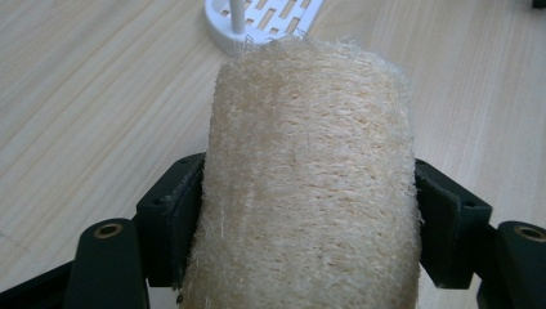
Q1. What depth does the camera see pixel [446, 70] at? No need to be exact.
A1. 18cm

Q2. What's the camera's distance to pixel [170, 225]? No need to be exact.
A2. 6cm

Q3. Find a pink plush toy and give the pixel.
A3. I can't see the pink plush toy here.

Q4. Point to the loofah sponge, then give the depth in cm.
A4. [312, 187], 5cm

